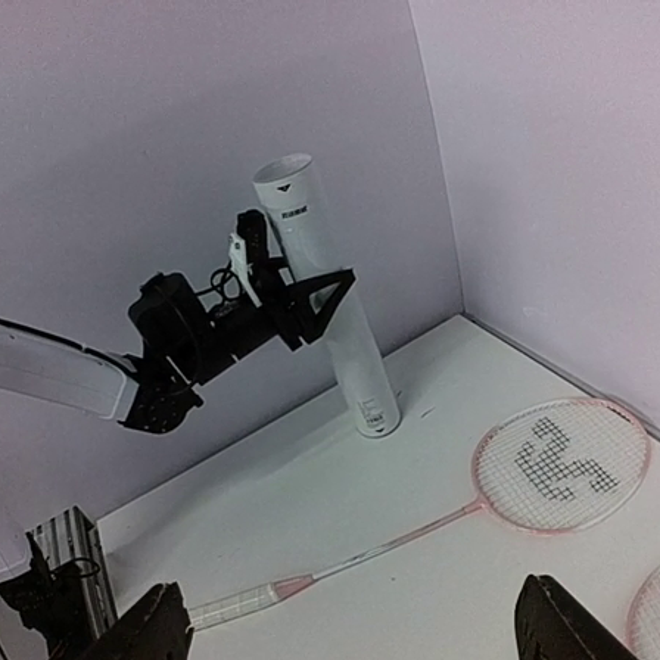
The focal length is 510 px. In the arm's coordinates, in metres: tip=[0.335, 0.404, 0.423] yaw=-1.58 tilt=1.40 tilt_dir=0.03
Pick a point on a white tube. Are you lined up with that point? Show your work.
White tube: pixel (286, 184)
Where the gripper would land, going straight down: below the image
Offset right in the image ≈ -0.069 m
Offset up in the image ≈ 0.435 m
Image right, in the arm's axes = (cos(yaw), sin(yaw)) = (cos(-1.58), sin(-1.58)) = (-0.009, -1.000)
Image up, in the arm's axes = (-sin(yaw), cos(yaw)) = (1.000, -0.009)
Move = offset right · image right + offset up · image up = -0.069 · (-0.009, -1.000) + 0.435 · (1.000, -0.009) = (0.436, 0.065) m
Goal = tip + move = (0.335, 0.404) + (0.436, 0.065) = (0.771, 0.469) m
Length of the move = √(0.436² + 0.065²) = 0.441 m
Lined up (within 0.02 m)? 0.441 ≥ 0.02, so no
